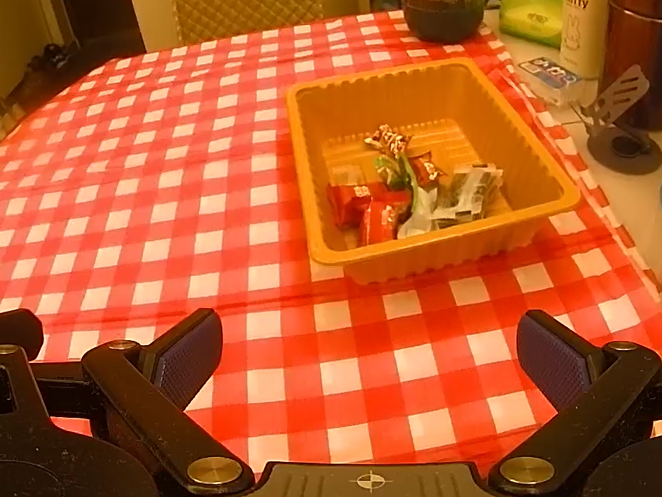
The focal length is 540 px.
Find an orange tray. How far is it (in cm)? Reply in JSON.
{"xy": [448, 105], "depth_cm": 60.5}
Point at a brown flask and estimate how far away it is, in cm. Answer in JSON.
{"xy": [654, 6], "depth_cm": 48.5}
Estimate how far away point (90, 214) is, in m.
0.540
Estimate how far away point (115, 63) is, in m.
0.869
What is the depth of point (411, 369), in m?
0.366
